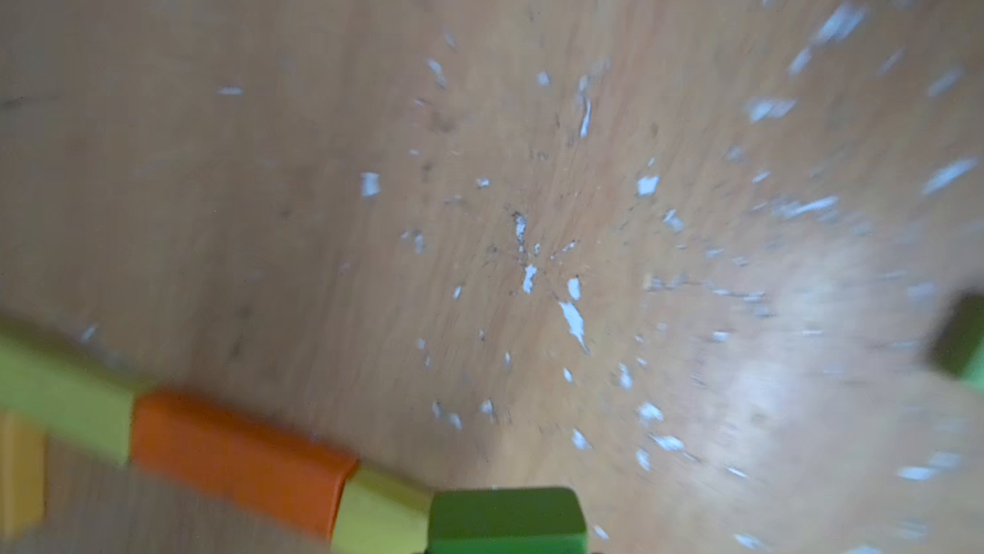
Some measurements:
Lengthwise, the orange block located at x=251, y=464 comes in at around 84mm.
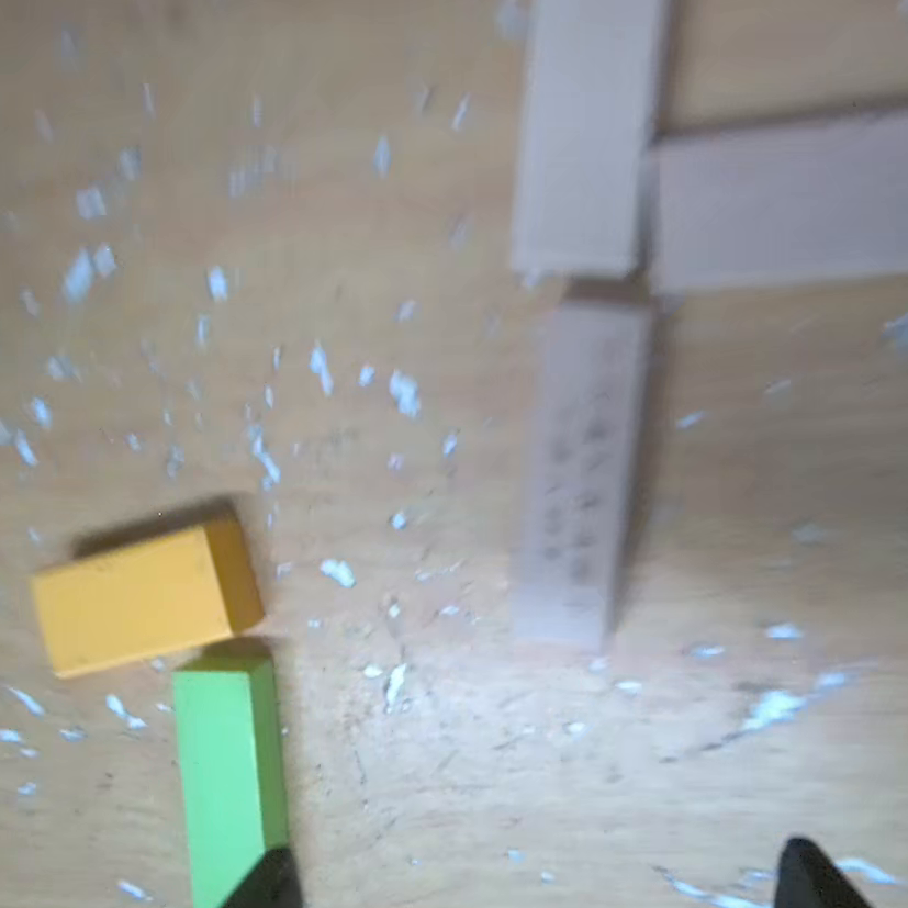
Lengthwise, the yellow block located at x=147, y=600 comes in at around 63mm.
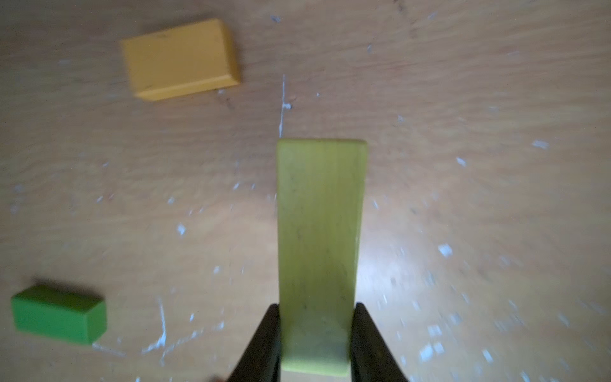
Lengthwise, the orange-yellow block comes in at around 60mm.
